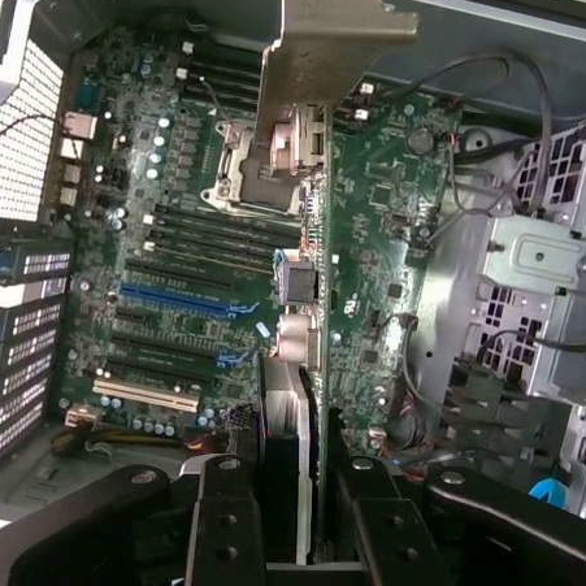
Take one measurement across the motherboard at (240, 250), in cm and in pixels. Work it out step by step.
True span: about 30.5 cm
Edges: (56, 210), (420, 290)
Span in the image = sqrt((420 - 56)^2 + (290 - 210)^2) = 373 px
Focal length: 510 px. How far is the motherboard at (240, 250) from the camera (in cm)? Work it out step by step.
Distance = focal length * true span / span in the image = 510 * 30.5 / 373 = 41.7 cm
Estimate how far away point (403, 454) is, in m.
0.432
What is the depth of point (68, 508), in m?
0.090
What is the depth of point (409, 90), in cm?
40.2
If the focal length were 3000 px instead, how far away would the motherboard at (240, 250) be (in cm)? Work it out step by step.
Distance = focal length * true span / span in the image = 3000 * 30.5 / 373 = 245.3 cm
